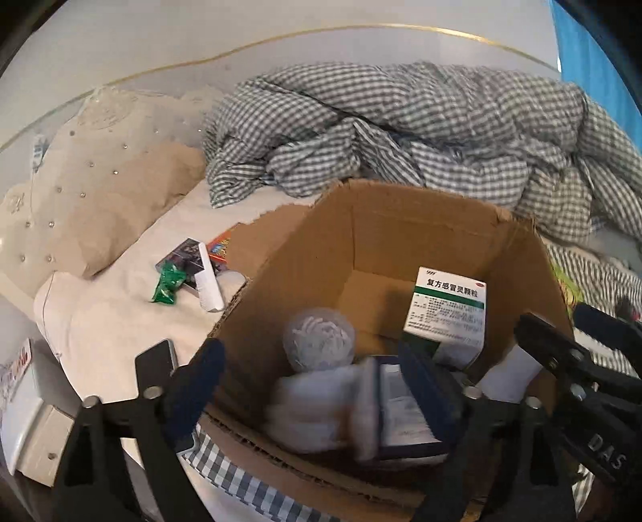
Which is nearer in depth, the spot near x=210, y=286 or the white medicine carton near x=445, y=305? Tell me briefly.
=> the white medicine carton
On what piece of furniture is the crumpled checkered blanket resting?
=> A bed
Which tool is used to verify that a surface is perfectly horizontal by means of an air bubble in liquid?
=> A spirit level
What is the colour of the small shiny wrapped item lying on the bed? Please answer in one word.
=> Green
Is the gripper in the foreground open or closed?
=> The gripper is open.
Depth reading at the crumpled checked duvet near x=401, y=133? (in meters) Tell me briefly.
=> About 0.467 meters.
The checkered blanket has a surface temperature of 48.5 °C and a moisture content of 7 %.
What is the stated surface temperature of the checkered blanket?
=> The stated surface temperature of the checkered blanket is 48.5 °C.
